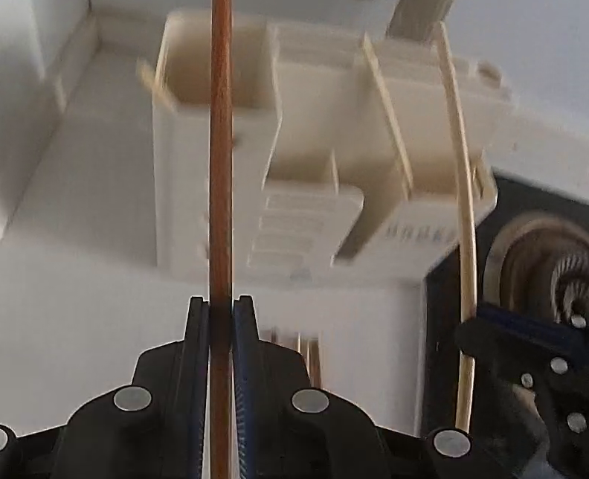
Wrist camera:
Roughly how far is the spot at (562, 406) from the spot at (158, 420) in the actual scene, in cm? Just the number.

12.0

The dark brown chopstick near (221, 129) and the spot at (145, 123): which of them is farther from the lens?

spot at (145, 123)

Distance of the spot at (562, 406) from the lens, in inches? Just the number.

4.7

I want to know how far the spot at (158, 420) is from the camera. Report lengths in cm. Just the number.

7.6

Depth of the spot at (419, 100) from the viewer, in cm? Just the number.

24.0

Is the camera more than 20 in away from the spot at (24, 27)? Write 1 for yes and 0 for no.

0

